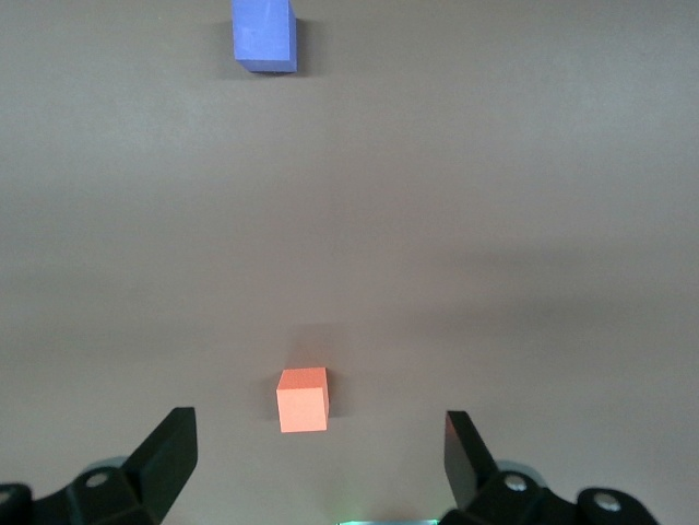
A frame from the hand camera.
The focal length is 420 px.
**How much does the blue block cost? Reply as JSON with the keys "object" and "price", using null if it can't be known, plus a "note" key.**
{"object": "blue block", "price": null, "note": "The price can't be told from the photo."}

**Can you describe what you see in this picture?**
A blue block and an orange block sit on a plain grey surface, with two black gripper fingers reaching in from the bottom corners and a thin strip of bright green at the bottom edge.

**Now determine: the orange cube @ (x=304, y=399) or the purple cube @ (x=263, y=34), which is farther from the camera?**
orange cube

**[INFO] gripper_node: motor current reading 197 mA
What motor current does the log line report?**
The log line reports a motor current of 197 mA.

